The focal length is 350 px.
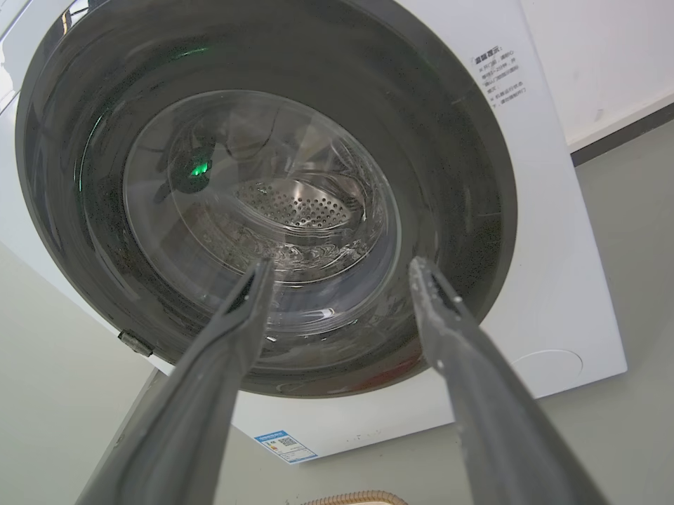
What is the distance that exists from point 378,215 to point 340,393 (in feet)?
0.820

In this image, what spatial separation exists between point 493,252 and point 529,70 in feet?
0.497

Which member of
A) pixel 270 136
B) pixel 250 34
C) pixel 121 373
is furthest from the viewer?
pixel 121 373

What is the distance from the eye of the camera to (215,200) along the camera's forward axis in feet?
1.351

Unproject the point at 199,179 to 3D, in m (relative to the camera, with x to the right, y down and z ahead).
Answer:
(-0.158, -0.083, 0.391)

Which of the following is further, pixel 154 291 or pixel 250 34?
pixel 154 291

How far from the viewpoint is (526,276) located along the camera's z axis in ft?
1.273

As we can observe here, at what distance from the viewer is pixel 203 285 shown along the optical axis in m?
0.453

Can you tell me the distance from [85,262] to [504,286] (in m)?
0.480

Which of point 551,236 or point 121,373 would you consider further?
point 121,373

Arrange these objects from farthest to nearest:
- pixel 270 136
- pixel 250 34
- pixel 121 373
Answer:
1. pixel 121 373
2. pixel 270 136
3. pixel 250 34

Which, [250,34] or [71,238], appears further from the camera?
[71,238]

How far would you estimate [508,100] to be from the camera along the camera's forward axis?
284 mm

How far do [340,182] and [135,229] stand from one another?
0.783ft

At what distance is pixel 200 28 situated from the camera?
251 mm

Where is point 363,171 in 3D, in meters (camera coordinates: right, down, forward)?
(0.026, -0.083, 0.353)

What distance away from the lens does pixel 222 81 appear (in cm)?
28.1

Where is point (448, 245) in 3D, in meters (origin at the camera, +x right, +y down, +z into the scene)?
(0.105, -0.007, 0.332)

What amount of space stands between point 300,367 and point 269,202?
221mm

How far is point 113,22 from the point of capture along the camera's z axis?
253mm

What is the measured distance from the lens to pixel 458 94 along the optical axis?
24.5 centimetres

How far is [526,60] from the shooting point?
26.7 cm

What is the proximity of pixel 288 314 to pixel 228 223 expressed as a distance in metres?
0.144
